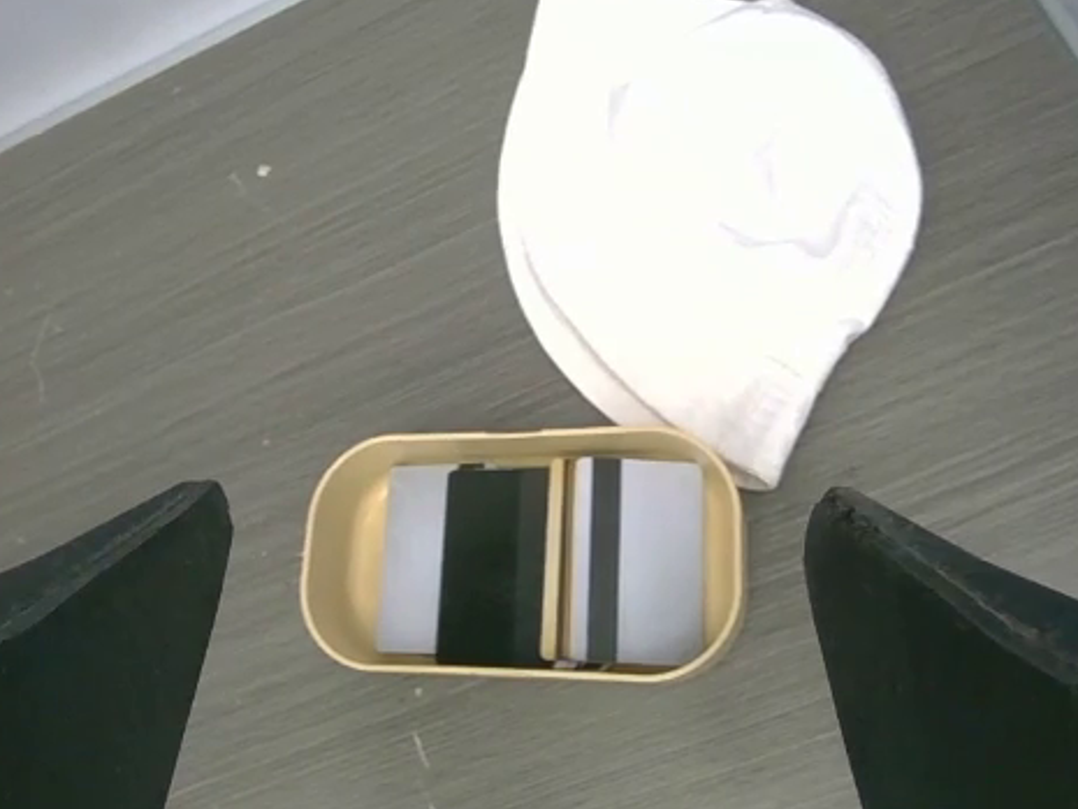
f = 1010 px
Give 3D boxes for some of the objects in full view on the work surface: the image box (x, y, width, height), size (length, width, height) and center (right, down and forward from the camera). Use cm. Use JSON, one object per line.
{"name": "beige plastic tray", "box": [301, 429, 445, 255], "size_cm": [18.7, 10.7, 3.6], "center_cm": [-0.7, 6.3, 43.8]}

